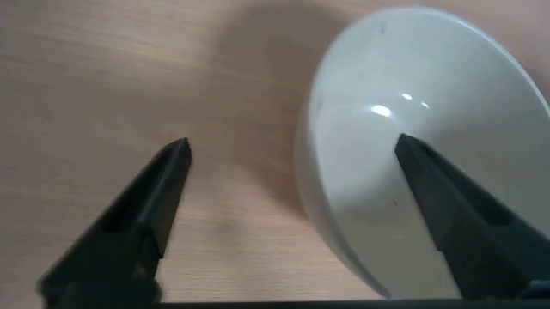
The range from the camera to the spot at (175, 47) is 14.5cm.
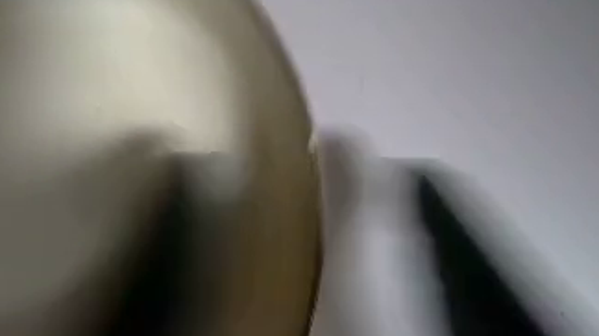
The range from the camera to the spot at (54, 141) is 14.3cm.
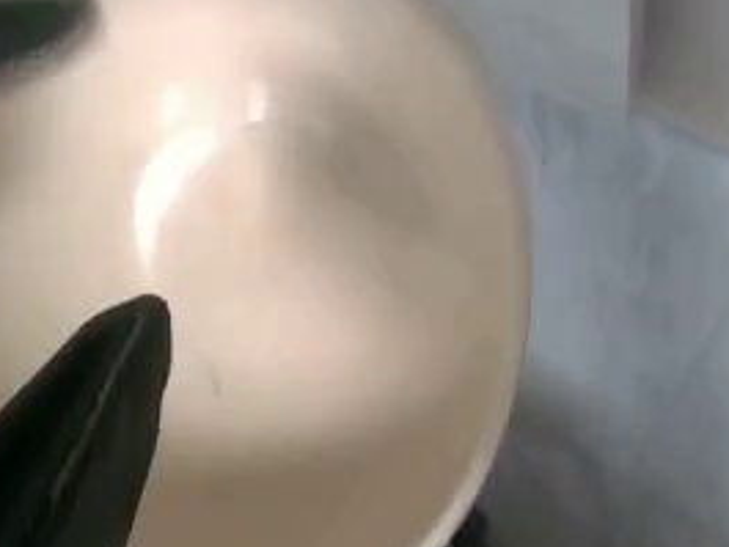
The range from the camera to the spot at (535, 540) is 72.5cm.
